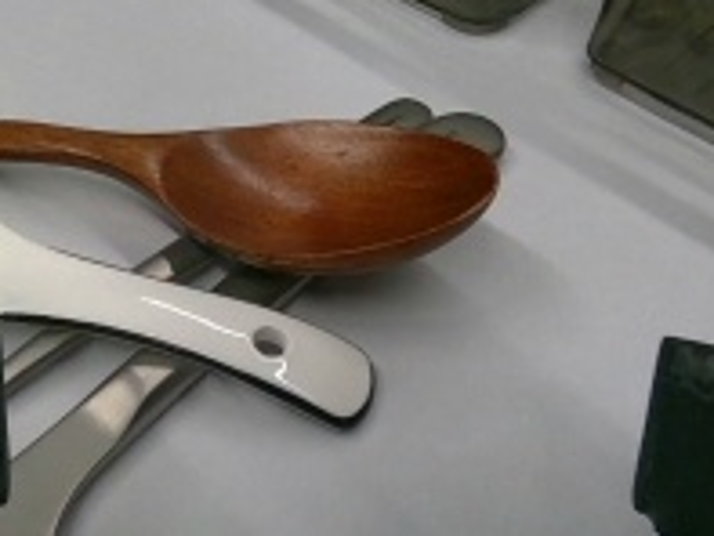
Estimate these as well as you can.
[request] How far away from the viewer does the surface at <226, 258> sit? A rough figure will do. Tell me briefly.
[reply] 159mm from the camera.
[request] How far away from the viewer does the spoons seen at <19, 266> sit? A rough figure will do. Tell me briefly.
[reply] 146mm from the camera.
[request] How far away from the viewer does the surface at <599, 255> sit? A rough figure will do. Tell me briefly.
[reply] 175mm from the camera.
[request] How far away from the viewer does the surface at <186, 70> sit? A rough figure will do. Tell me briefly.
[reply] 209mm from the camera.
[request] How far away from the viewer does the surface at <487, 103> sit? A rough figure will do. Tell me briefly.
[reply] 206mm from the camera.
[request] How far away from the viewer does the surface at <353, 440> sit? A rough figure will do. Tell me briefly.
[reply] 141mm from the camera.
